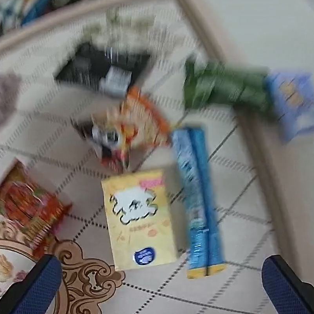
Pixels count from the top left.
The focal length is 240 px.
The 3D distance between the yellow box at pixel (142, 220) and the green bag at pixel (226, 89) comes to 6.6in.
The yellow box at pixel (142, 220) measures 2.5in across.
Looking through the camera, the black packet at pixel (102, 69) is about 10.9in away.
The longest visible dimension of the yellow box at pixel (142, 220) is 3.6in.
